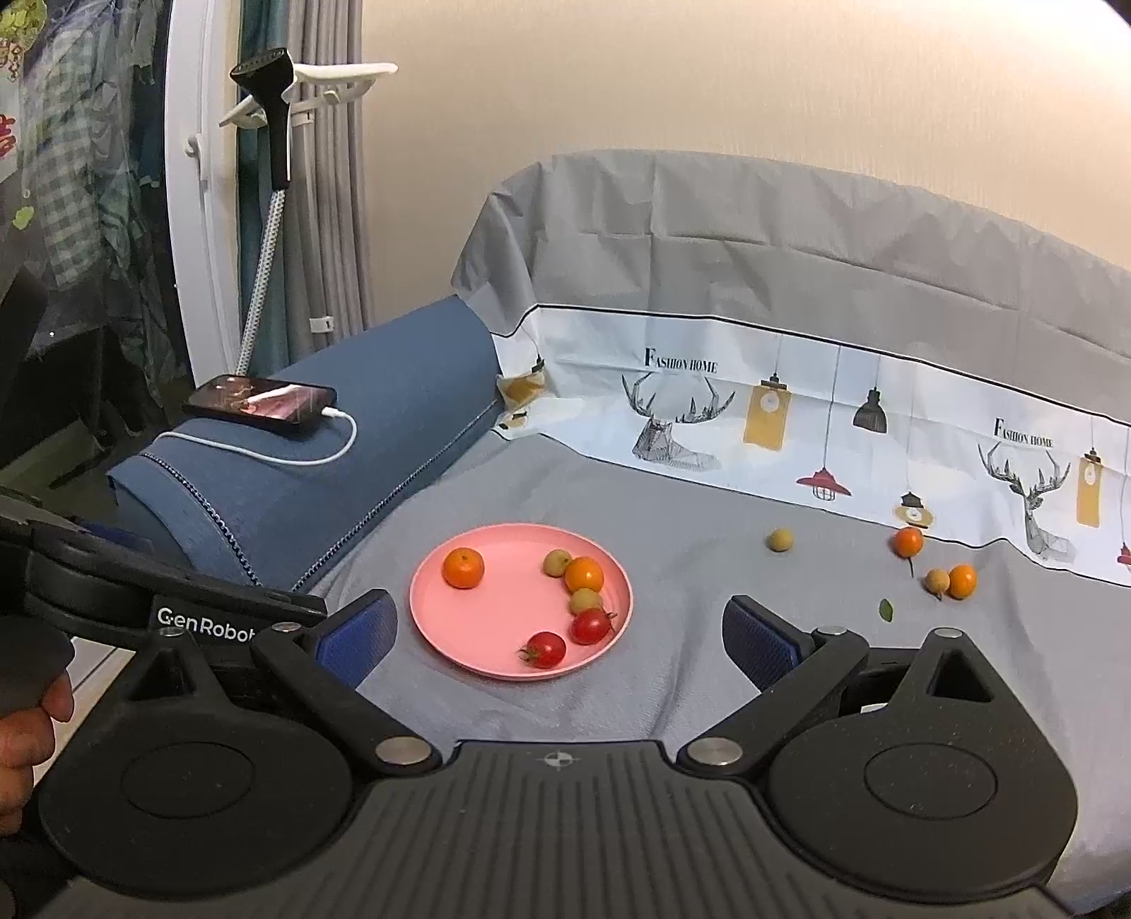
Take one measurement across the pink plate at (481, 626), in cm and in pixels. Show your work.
Real size: about 20.0 cm
Opposite edges: (409, 601), (632, 601)
Size in pixels = 632 - 409 = 223 px
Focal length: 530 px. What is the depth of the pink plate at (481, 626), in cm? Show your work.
Distance = focal length * real size / size in pixels = 530 * 20.0 / 223 = 47.5 cm
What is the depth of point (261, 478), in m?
0.40
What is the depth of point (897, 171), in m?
0.67
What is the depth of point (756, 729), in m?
0.06
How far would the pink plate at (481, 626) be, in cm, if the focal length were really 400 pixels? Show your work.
Distance = focal length * real size / size in pixels = 400 * 20.0 / 223 = 35.9 cm
